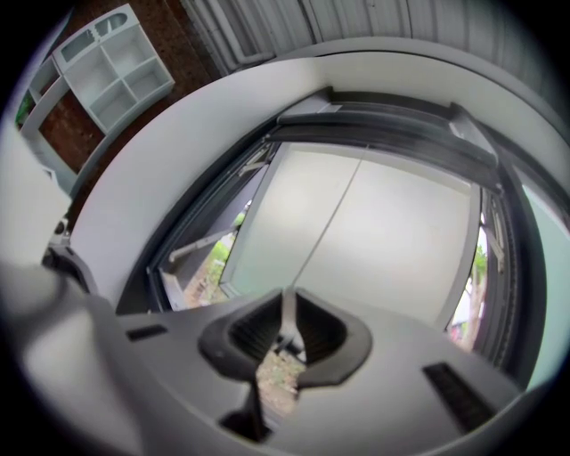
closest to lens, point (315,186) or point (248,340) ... Point (248,340)
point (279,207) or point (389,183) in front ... Point (389,183)
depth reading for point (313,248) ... 44.7cm
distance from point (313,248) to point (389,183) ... 34.0cm
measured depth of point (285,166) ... 58.8cm
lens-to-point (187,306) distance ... 32.9cm
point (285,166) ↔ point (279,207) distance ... 20.5cm
